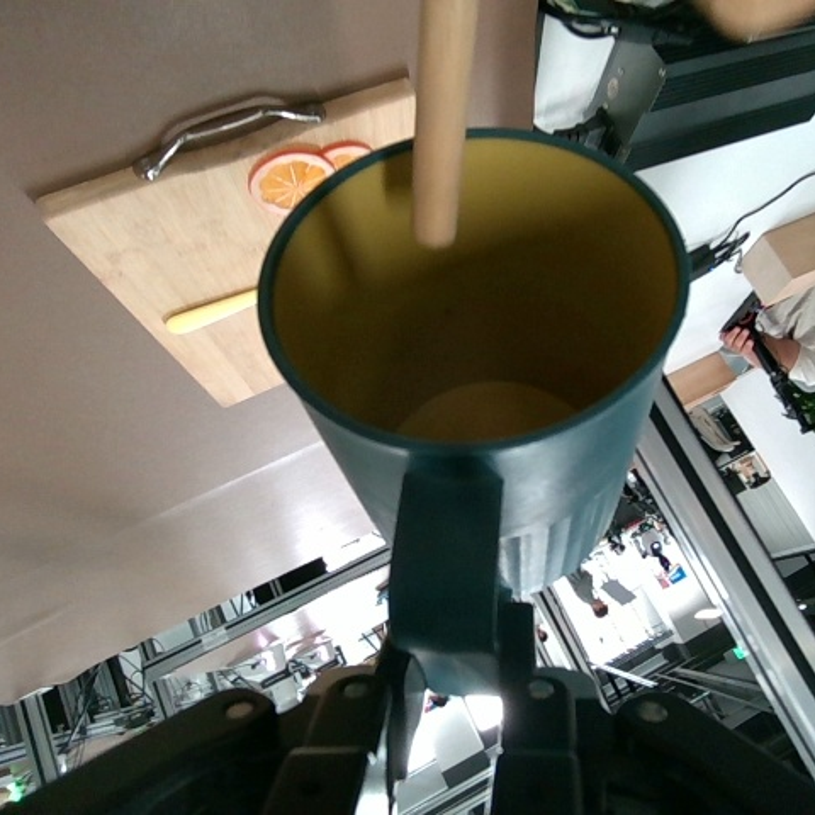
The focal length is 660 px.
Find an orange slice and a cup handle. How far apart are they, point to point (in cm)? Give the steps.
Orange slice: at (282, 179), depth ≈ 43.4 cm
Cup handle: at (444, 564), depth ≈ 10.9 cm
Offset in the image plane ≈ 22.7 cm
Depth offset = 43.4 − 10.9 = 32.5 cm
Total distance = √(offset in the image plane² + depth offset²) = √(22.7² + 32.5²) = 39.6 cm
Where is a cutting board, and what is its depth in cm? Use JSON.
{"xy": [177, 241], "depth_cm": 44.6}
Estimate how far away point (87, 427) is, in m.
0.62
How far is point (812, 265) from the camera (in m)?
1.10
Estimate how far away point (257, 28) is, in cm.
35.4
